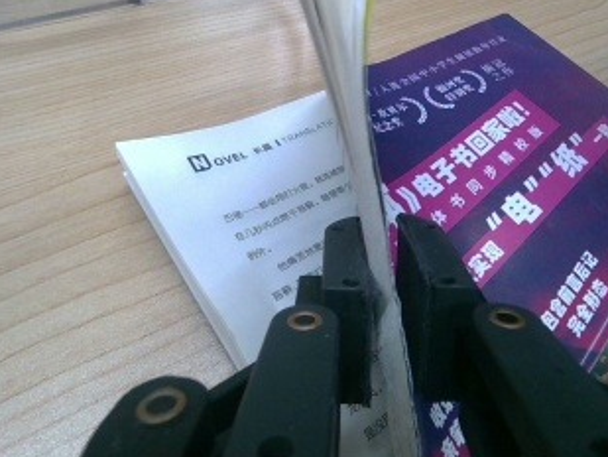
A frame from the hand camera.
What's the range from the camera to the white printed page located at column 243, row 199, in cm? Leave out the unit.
13.3
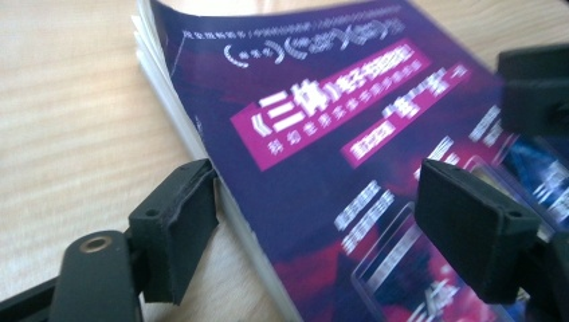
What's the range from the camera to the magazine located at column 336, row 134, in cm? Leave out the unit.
10.7
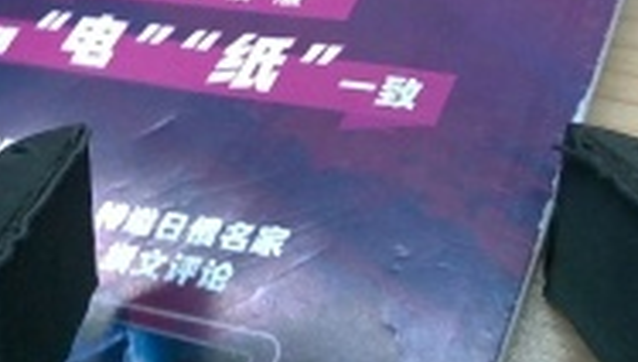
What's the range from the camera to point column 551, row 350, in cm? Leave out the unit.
10.6
